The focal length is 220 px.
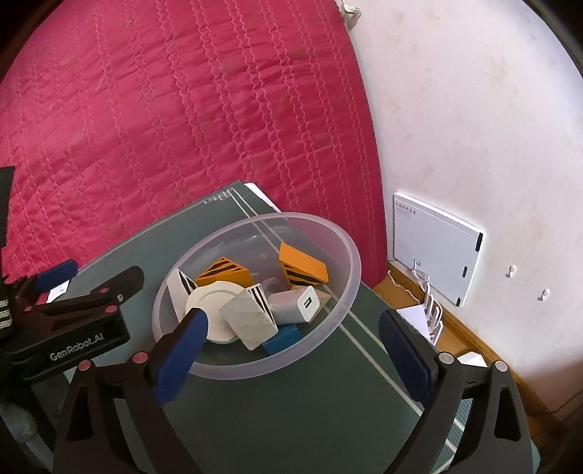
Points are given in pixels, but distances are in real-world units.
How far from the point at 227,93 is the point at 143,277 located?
572 mm

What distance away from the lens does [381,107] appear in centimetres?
63.7

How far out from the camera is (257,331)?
6.34 inches

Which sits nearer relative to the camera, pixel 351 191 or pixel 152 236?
pixel 152 236

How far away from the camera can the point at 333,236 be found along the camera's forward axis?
9.69 inches

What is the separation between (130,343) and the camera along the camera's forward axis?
0.214 m

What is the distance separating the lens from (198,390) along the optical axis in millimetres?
157

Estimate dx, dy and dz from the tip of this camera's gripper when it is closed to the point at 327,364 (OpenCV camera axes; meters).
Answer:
(0.027, 0.057, 0.031)

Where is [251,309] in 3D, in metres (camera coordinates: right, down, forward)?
(-0.030, 0.047, 0.163)

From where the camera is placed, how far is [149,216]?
551mm

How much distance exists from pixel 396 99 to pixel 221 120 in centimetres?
55.3

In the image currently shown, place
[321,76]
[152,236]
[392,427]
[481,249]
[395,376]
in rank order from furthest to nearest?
[321,76] → [481,249] → [152,236] → [395,376] → [392,427]

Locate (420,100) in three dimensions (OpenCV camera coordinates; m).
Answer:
(0.383, -0.436, 0.486)

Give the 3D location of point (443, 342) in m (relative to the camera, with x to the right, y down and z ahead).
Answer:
(0.630, 0.398, 0.718)

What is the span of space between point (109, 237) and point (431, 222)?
1.049 meters

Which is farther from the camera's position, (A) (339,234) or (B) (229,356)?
(A) (339,234)

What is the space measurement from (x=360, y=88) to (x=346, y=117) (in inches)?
5.57

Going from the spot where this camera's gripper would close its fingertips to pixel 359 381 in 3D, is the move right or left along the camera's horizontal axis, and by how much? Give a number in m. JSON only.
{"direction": "right", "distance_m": 0.049}

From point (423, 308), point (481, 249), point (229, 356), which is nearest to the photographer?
point (229, 356)

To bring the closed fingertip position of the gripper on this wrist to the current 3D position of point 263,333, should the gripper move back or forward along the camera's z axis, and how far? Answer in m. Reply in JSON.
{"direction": "forward", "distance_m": 0.031}

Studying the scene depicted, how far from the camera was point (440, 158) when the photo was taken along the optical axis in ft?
1.769

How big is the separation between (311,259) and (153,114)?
571 mm

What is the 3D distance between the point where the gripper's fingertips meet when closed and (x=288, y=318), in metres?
0.044

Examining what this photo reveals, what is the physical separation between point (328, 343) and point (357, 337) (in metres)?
0.025

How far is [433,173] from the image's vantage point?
23.23 inches

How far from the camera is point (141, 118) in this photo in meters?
0.428

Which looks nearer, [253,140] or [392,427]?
[392,427]
